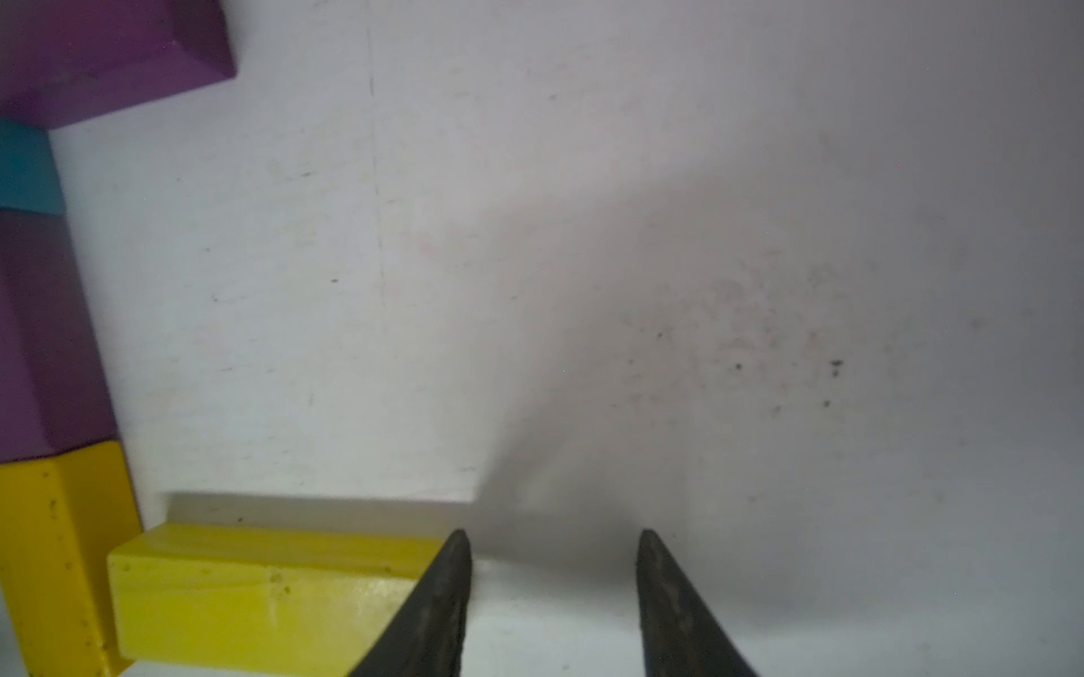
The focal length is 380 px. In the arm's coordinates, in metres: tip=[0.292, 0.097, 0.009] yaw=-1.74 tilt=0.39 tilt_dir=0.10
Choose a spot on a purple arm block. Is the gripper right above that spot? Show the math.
Purple arm block: pixel (92, 57)
Spot straight below the gripper: (548, 540)
Offset right in the picture ≈ -0.101 m
Offset up in the picture ≈ 0.109 m
Picture right, in the arm's axes = (cos(yaw), sin(yaw)) = (cos(-1.74), sin(-1.74)) = (-0.168, -0.986)
Picture up, in the arm's axes = (-sin(yaw), cos(yaw)) = (0.986, -0.168)
Move = offset right × picture right + offset up × picture up = -0.101 × (-0.168, -0.986) + 0.109 × (0.986, -0.168) = (0.124, 0.081) m
Target = tip + move = (0.292, 0.097) + (0.124, 0.081) = (0.416, 0.178) m
Distance to move = √(0.124² + 0.081²) = 0.148 m
Lined up (within 0.02 m)? 0.148 ≥ 0.02, so no
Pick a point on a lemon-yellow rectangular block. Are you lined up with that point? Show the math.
Lemon-yellow rectangular block: pixel (257, 600)
Spot straight below the gripper: (548, 540)
Offset right in the picture ≈ -0.074 m
Offset up in the picture ≈ -0.013 m
Picture right, in the arm's axes = (cos(yaw), sin(yaw)) = (cos(-1.74), sin(-1.74)) = (-0.168, -0.986)
Picture up, in the arm's axes = (-sin(yaw), cos(yaw)) = (0.986, -0.168)
Move = offset right × picture right + offset up × picture up = -0.074 × (-0.168, -0.986) + (-0.013) × (0.986, -0.168) = (0.000, 0.075) m
Target = tip + move = (0.292, 0.097) + (0.000, 0.075) = (0.292, 0.172) m
Distance to move = √(0.000² + 0.075²) = 0.075 m
Lined up (within 0.02 m)? 0.075 ≥ 0.02, so no
